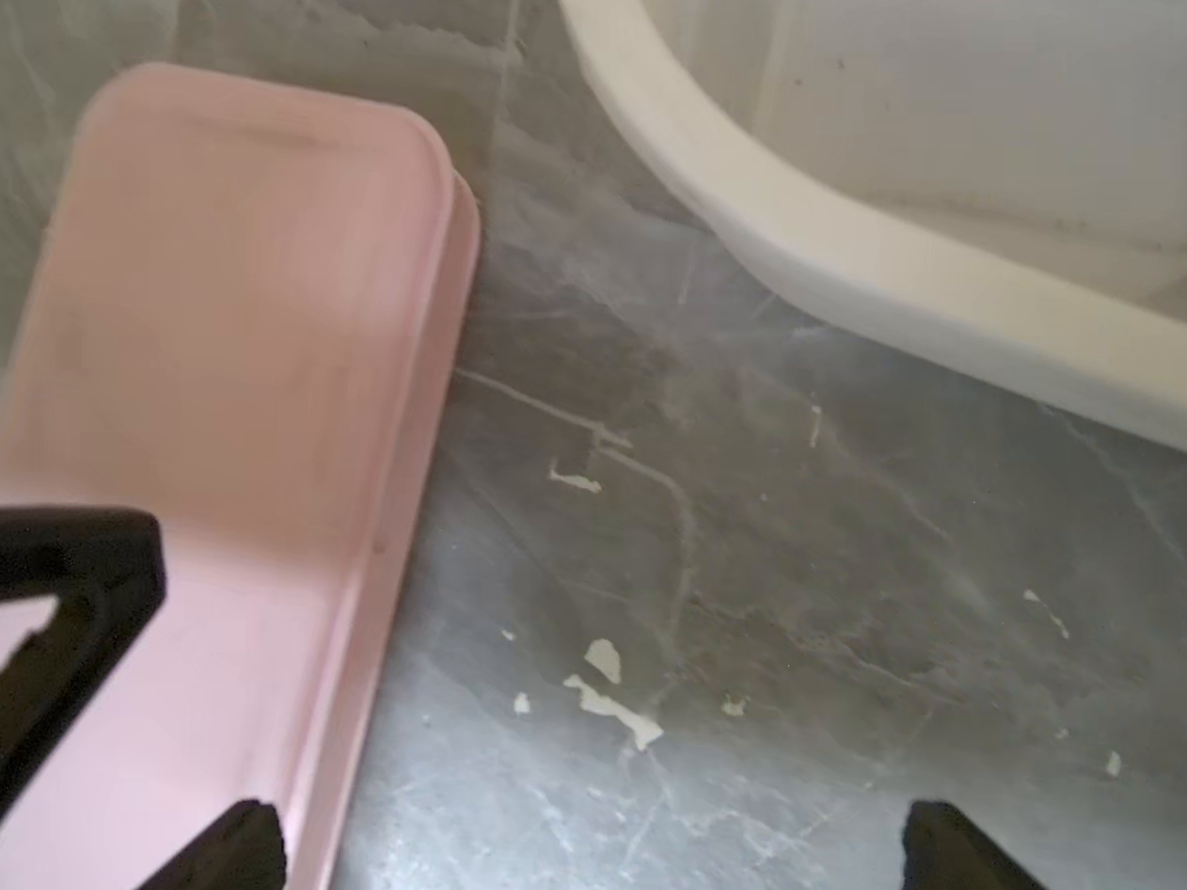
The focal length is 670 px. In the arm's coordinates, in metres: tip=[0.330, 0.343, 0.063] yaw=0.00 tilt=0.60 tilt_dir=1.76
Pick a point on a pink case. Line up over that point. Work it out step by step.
Pink case: pixel (235, 349)
Where the gripper would land: (611, 725)
Error right in the picture ≈ -0.079 m
Error up in the picture ≈ 0.077 m
Picture right, in the arm's axes = (cos(yaw), sin(yaw)) = (cos(0.00), sin(0.00)) = (1.000, 0.000)
Picture up, in the arm's axes = (-sin(yaw), cos(yaw)) = (0.000, 1.000)
Move = error right * picture right + error up * picture up = -0.079 * (1.000, 0.000) + 0.077 * (0.000, 1.000) = (-0.079, 0.077) m
Target = tip + move = (0.330, 0.343) + (-0.079, 0.077) = (0.251, 0.420) m
Length of the move = sqrt((-0.079)^2 + 0.077^2) = 0.110 m
Lined up before moving (within 0.02 m)? 0.110 >= 0.02, so no
